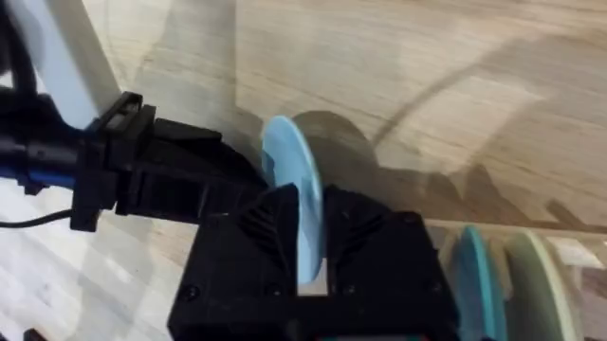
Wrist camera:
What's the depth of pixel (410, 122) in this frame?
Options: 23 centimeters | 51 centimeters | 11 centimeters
23 centimeters
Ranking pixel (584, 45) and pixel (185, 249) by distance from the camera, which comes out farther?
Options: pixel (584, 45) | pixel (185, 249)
pixel (185, 249)
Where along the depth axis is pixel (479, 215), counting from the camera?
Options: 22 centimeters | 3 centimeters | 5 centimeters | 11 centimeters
22 centimeters
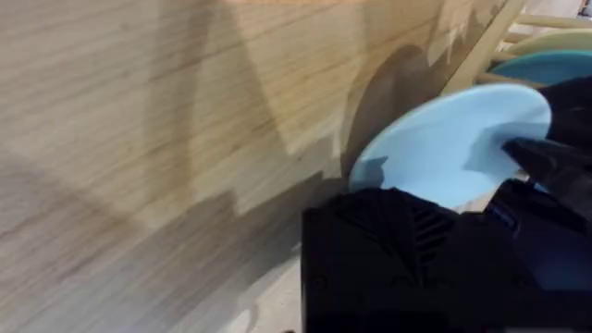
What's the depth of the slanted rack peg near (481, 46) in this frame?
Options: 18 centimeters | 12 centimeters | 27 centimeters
27 centimeters
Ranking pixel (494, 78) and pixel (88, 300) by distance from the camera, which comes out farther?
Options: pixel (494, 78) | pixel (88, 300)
pixel (494, 78)
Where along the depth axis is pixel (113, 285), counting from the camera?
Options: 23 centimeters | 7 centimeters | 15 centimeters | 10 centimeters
10 centimeters
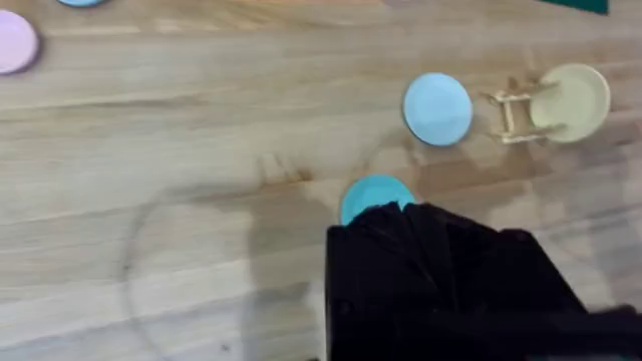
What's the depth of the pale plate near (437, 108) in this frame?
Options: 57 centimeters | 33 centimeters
57 centimeters
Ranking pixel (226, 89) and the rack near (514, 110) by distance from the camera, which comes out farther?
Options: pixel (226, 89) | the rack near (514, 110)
the rack near (514, 110)
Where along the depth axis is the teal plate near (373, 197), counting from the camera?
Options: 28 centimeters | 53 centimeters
53 centimeters
